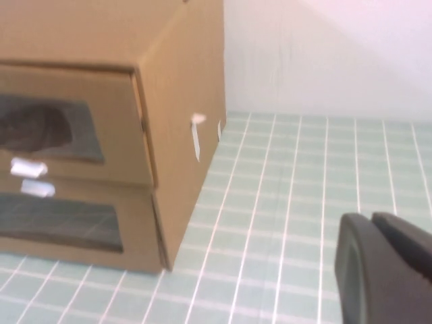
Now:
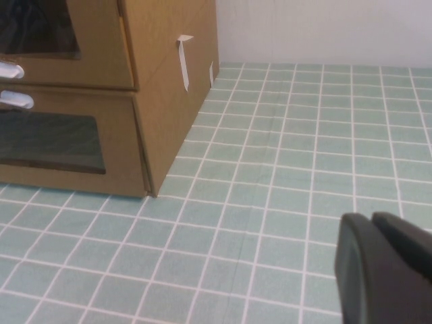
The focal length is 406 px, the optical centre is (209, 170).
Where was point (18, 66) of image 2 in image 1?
[42, 163]
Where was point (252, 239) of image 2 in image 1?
[267, 321]
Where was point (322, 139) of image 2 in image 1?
[329, 207]
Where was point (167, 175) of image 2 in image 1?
[181, 246]
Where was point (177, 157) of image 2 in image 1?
[189, 224]
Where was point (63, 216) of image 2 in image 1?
[82, 293]
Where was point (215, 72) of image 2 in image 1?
[223, 125]
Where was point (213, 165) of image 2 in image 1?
[225, 235]
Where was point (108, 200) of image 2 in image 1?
[125, 274]
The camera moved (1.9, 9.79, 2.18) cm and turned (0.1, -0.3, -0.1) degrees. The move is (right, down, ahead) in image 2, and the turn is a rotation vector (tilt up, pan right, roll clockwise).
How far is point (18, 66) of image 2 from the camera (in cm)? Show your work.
In image 1: (42, 163)
Lens distortion: small
Without the rotation = (42, 163) rotated by (-0.1, 0.3, 0.1) degrees = (44, 163)
Disparity in y = 163 - 66 = 97 px
Pixels from centre = 163 - 170 = -7 px
Depth = (focal length * move down - pixels from centre * move ahead) / disparity = (406 * 9.79 - (-7) * 2.18) / 97 = (3974.74 - (-15.26)) / 97 = 3990 / 97 = 41.1 cm
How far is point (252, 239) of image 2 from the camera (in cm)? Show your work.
In image 1: (267, 321)
Lens distortion: small
Without the rotation = (267, 321) rotated by (-0.1, 0.3, 0.1) degrees = (269, 322)
Disparity in y = 322 - 239 = 83 px
Pixels from centre = 322 - 170 = 152 px
Depth = (focal length * move down - pixels from centre * move ahead) / disparity = (406 * 9.79 - 152 * 2.18) / 83 = (3974.74 - 331.36) / 83 = 3643.38 / 83 = 43.9 cm
